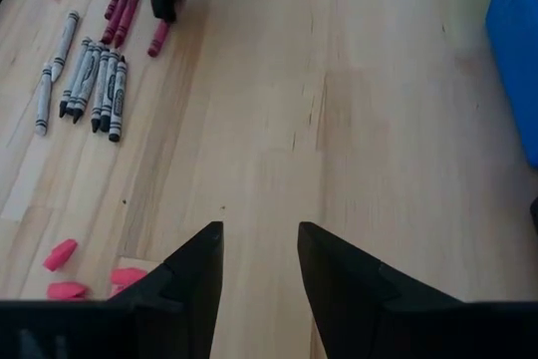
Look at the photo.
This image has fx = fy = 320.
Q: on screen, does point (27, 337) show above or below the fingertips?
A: below
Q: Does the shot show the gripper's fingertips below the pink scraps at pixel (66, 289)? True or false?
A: false
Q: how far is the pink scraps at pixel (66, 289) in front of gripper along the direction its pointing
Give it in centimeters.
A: 8.3
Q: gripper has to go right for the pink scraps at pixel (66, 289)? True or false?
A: false
